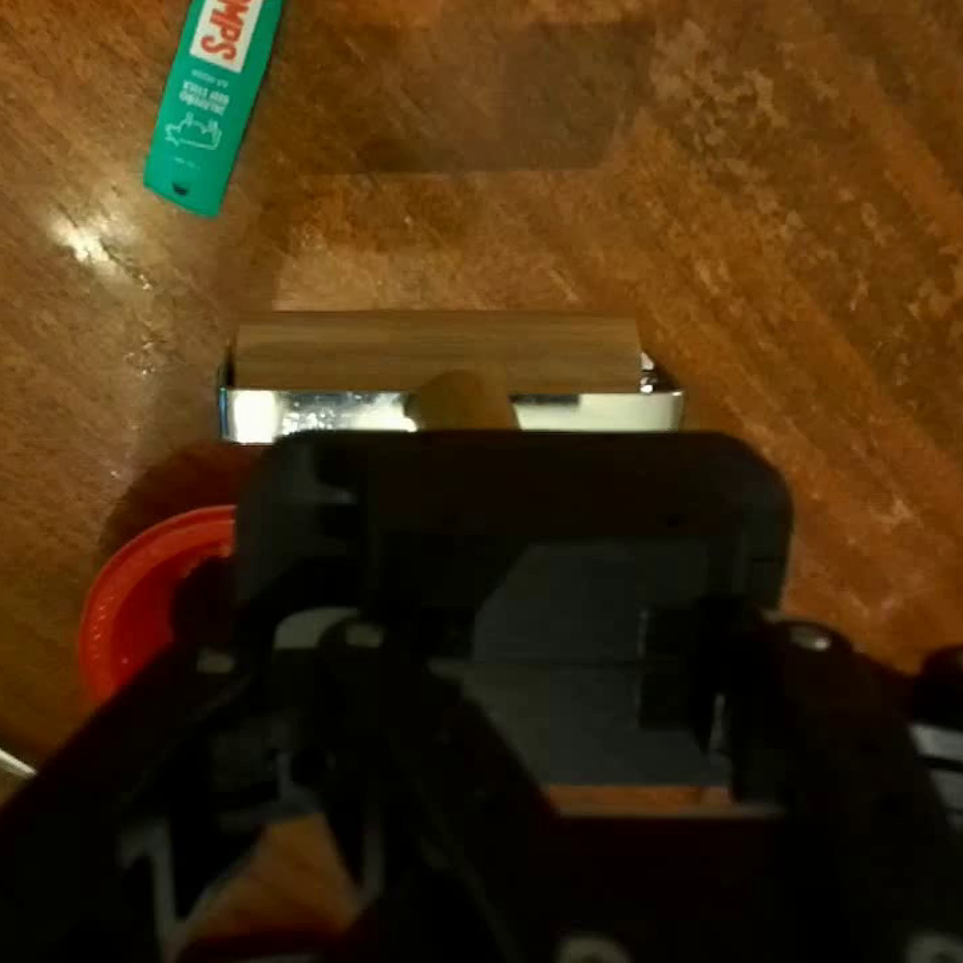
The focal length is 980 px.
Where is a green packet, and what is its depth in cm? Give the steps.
Location: (190, 165)
Edge pixels: (167, 83), (250, 110)
Size in pixels = √((250 − 167)² + (110 − 83)²) = 87 px
True size ≈ 3.3 cm
Distance from the camera = focal length × true size ÷ size in pixels = 980 × 3.3 ÷ 87 = 37.2 cm
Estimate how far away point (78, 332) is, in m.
0.43
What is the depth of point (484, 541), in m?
0.14
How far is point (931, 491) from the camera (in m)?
0.50
